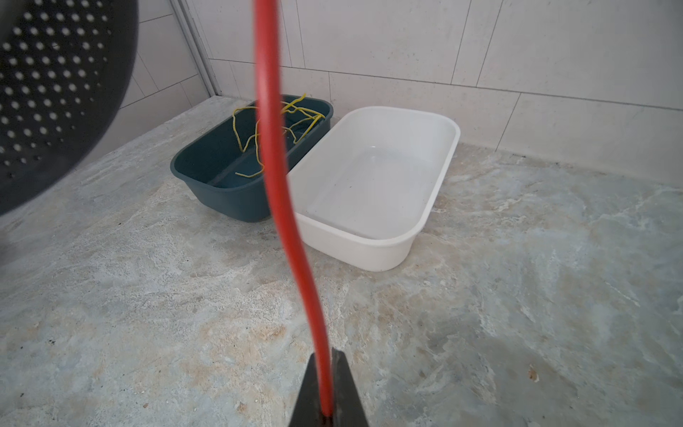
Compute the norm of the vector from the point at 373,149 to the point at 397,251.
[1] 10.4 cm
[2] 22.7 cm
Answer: 2
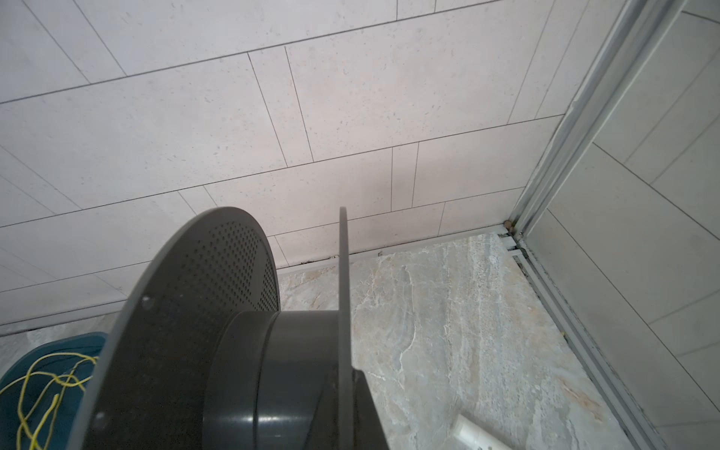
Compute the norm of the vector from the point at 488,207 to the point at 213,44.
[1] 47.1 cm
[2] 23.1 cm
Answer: 1
